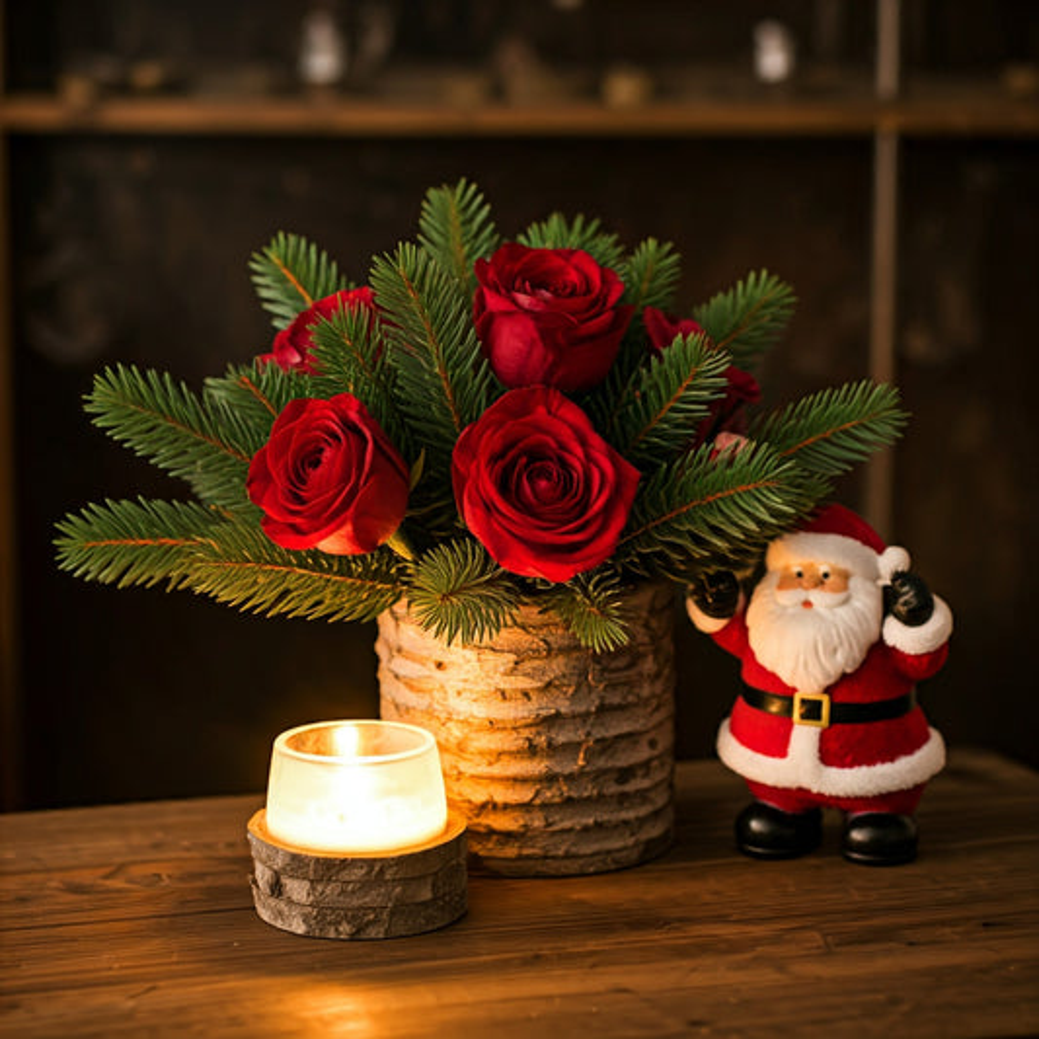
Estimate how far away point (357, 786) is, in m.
0.998
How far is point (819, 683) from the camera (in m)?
1.065
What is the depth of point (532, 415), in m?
1.033
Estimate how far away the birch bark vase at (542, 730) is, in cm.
106.0
